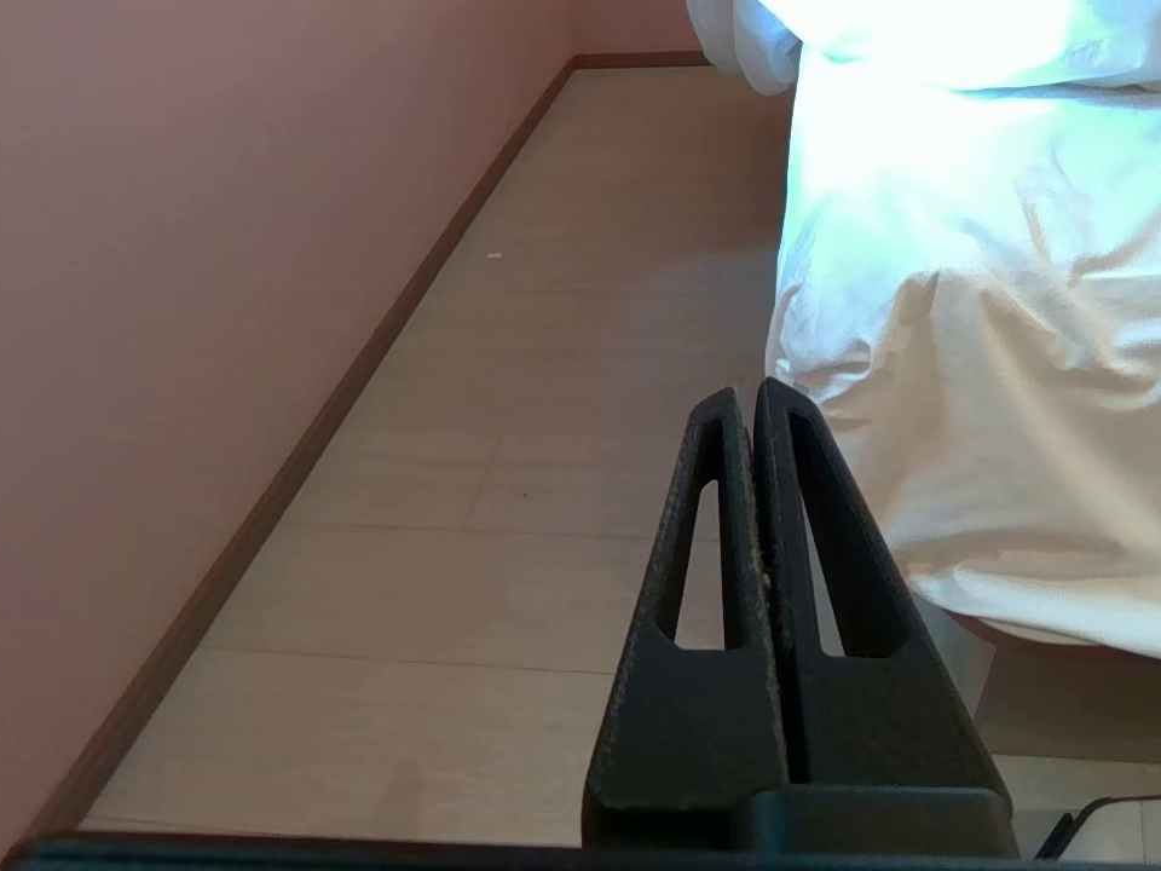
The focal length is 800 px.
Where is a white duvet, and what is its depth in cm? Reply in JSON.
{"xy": [1110, 330], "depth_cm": 42.3}
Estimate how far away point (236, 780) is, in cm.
77.8
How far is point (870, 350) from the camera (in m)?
0.434
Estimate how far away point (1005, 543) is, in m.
0.494
